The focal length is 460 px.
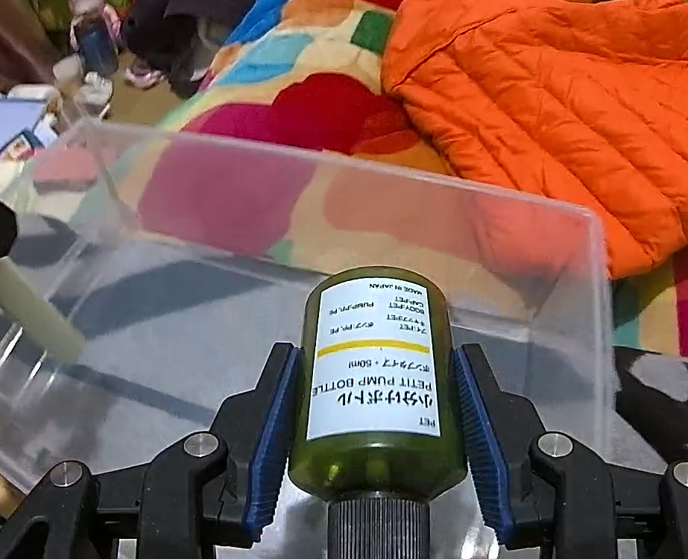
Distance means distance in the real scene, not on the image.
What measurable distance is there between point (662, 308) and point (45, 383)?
47.6 centimetres

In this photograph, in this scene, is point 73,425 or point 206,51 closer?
point 73,425

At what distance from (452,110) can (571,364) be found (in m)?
0.311

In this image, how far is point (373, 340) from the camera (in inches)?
4.08

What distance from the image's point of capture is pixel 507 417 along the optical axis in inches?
3.41

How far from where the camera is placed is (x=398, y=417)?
90 mm

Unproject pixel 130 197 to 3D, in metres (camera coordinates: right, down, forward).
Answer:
(-0.125, -0.045, 0.245)

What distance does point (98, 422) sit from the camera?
0.608 ft

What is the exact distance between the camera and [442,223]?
18.5 cm

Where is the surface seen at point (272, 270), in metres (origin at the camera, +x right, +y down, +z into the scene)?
(-0.037, -0.004, 0.239)

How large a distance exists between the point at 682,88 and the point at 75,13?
3.927 ft

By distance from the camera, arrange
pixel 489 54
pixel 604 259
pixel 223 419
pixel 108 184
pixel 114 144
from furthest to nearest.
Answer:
pixel 489 54
pixel 108 184
pixel 114 144
pixel 604 259
pixel 223 419

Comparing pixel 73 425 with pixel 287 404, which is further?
pixel 73 425

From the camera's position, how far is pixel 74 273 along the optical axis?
0.757 ft

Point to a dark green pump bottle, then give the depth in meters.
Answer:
(374,383), 0.096 meters

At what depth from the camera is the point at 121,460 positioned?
0.174 metres

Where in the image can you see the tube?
[27,305]

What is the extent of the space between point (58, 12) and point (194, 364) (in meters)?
1.860

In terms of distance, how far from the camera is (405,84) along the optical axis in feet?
1.471
